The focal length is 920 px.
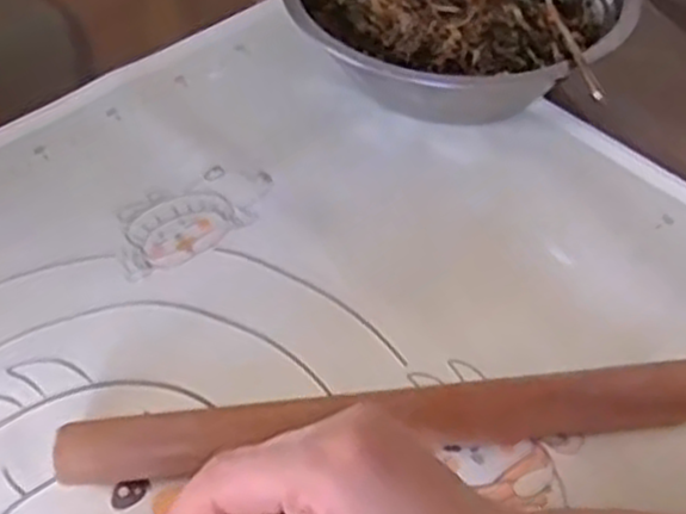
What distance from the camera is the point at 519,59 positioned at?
1.637 ft

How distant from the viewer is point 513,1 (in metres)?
0.511

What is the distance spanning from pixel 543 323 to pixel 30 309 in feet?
0.822

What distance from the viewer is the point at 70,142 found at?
53.7 centimetres

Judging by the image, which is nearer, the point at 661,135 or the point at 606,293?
the point at 606,293

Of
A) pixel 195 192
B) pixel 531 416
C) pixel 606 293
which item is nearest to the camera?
pixel 531 416

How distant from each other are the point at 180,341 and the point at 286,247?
7.4 cm

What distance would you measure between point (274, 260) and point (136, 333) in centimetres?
7.8

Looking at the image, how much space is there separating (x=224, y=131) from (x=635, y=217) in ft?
0.782

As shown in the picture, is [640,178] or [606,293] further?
[640,178]

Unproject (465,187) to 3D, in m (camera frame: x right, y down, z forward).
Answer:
(0.068, -0.039, 0.507)

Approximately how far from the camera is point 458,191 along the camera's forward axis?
0.504 meters

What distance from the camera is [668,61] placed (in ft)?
1.864

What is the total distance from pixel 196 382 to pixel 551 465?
16.2 cm

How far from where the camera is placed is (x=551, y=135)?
1.767 feet

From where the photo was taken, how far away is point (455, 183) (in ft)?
1.671

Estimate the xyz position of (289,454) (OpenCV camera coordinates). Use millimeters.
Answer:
(-16, 59, 287)

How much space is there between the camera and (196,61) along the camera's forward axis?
1.943ft

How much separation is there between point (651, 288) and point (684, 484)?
10.3 cm

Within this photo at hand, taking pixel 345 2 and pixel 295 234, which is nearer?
pixel 295 234

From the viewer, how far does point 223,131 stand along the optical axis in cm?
54.2

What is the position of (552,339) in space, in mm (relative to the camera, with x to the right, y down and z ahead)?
(99, 38, 440)

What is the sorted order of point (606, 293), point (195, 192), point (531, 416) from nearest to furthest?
point (531, 416)
point (606, 293)
point (195, 192)
